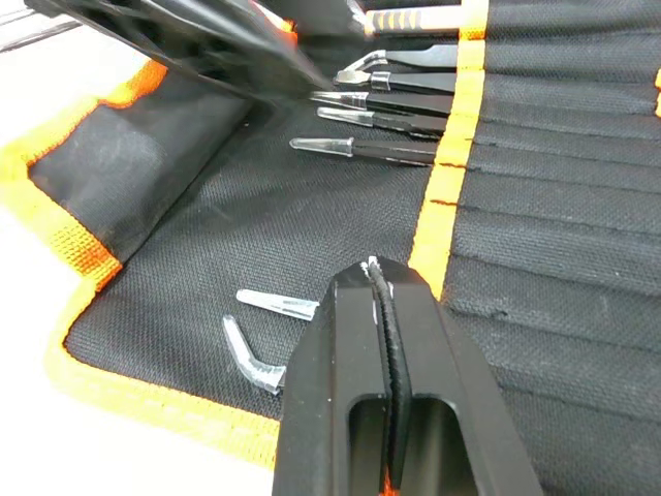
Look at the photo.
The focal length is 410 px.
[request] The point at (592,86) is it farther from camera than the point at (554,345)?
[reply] yep
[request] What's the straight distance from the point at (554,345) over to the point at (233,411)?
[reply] Best guess: 7.2 centimeters.
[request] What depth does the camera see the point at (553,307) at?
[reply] Its depth is about 9.4 centimeters.
